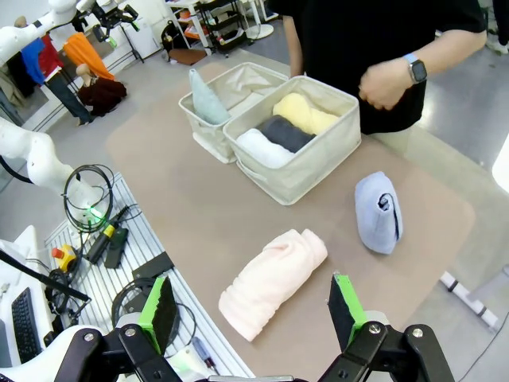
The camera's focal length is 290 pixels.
Suppose the light blue cone gets bumped rightward in the photo. Does that move it toward the centre?
A: no B: yes
-> A
Suppose a person claims the light blue cone is closer to the lens than the yellow roll at column 306, row 114. Is that person right or wrong?
A: right B: wrong
-> A
If the light blue cone is tapped gently on its left side as the camera sees it, so it shifts a bit, are the pink roll at column 272, row 280 and the light blue cone further apart or closer together afterwards?
A: closer together B: further apart
-> B
If the true camera distance of the light blue cone were mistakenly recorded as the distance of the yellow roll at column 306, row 114, would the recorded value for the yellow roll at column 306, row 114 be too low or too high?
A: too high B: too low
-> B
If you rotated this photo by 180 degrees, would the pink roll at column 272, row 280 be the lower of the two, compared with the light blue cone?
A: yes B: no
-> B
